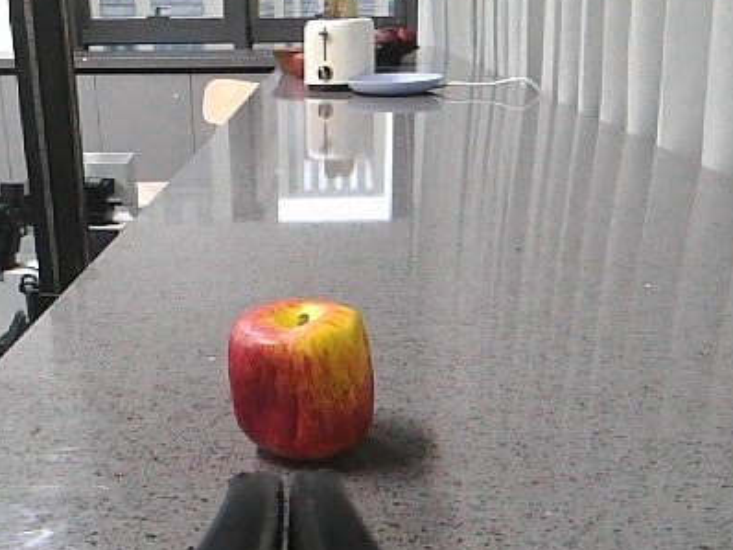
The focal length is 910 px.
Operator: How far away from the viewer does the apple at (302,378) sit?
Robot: 0.38 metres
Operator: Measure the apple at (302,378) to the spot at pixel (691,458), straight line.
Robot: 0.18 metres
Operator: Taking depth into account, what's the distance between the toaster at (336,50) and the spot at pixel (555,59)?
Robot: 0.52 metres
